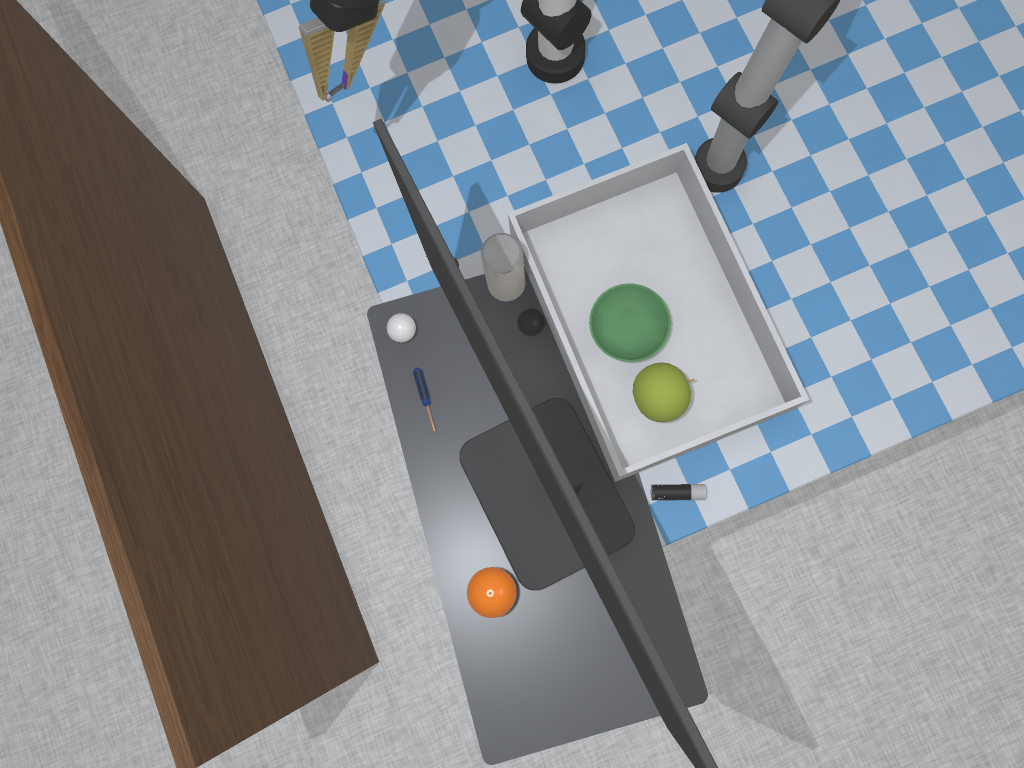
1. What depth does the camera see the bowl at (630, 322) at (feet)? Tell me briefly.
Approximately 4.1 feet.
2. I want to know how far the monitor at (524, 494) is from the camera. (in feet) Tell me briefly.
Around 3.9 feet.
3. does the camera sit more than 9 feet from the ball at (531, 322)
No
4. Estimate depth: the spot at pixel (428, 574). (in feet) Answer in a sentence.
It's about 6.6 feet away.
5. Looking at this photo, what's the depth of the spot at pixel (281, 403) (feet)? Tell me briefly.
Maybe 6.9 feet.
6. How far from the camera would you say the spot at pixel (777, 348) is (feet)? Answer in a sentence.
I'd estimate 3.8 feet.
